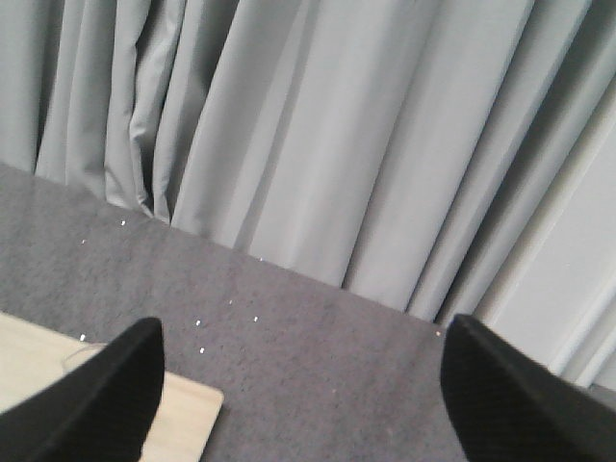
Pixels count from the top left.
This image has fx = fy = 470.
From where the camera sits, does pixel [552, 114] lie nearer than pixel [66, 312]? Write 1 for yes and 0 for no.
0
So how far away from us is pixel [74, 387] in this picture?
8.1 cm
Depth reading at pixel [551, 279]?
69.9 cm
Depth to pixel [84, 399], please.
7.7 cm
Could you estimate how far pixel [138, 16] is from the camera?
63.6 cm
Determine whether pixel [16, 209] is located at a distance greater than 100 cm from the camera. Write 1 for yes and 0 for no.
0
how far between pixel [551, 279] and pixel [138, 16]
69.0 cm
